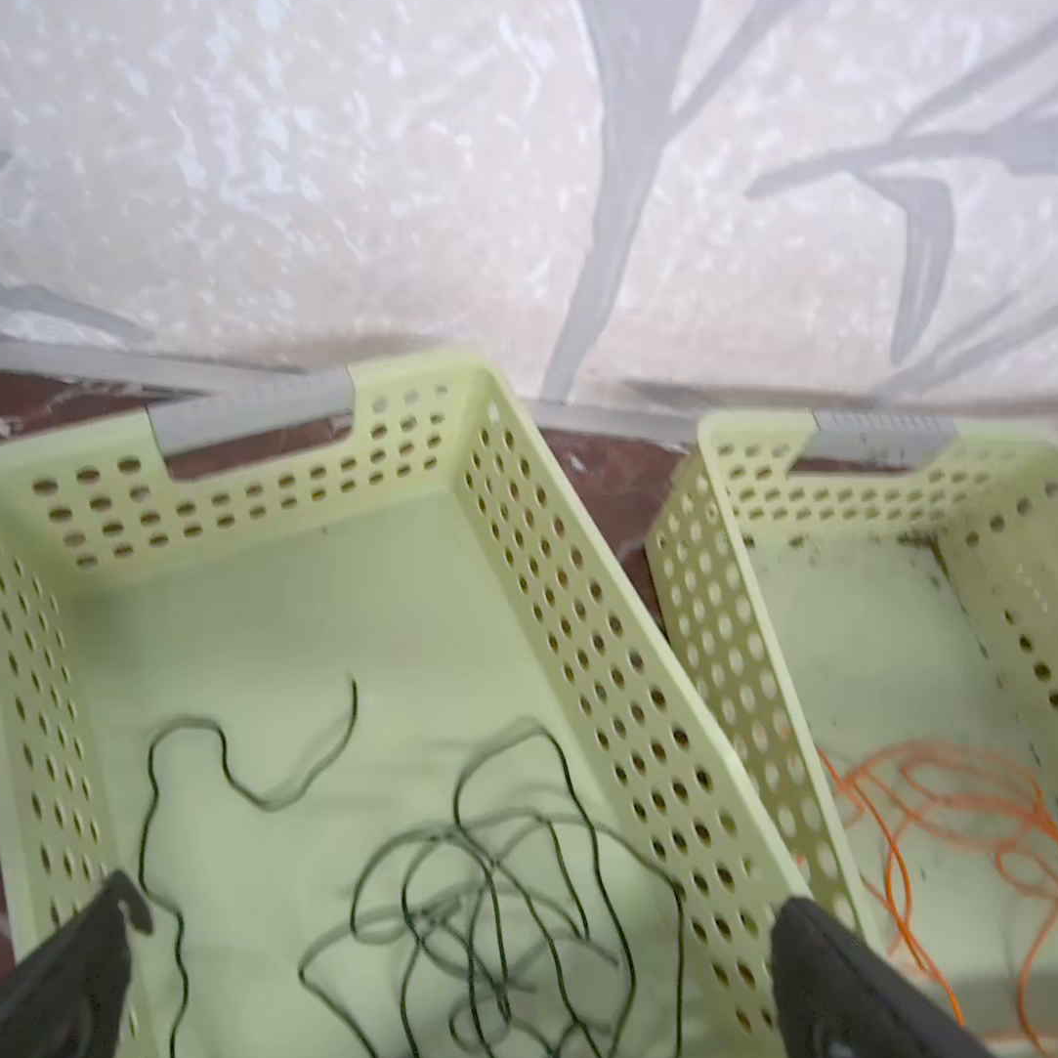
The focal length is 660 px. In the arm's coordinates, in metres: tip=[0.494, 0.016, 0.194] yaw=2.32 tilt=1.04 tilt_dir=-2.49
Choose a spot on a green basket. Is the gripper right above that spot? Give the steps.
Green basket: at (945, 585)
Going straight down, the gripper lands at: (362, 981)
Gap right in the picture: about 0.325 m
Gap up in the picture: about 0.184 m
Picture right, in the arm's axes = (cos(yaw), sin(yaw)) = (cos(2.32), sin(2.32)) = (-0.681, 0.732)
Picture up, in the arm's axes = (-sin(yaw), cos(yaw)) = (-0.732, -0.681)
Move = gap right * picture right + gap up * picture up = 0.325 * (-0.681, 0.732) + 0.184 * (-0.732, -0.681) = (-0.356, 0.113) m
Goal = tip + move = (0.494, 0.016) + (-0.356, 0.113) = (0.138, 0.129) m
Length of the move = sqrt((-0.356)^2 + 0.113^2) = 0.374 m
Lined up (within 0.02 m)? 0.374 >= 0.02, so no
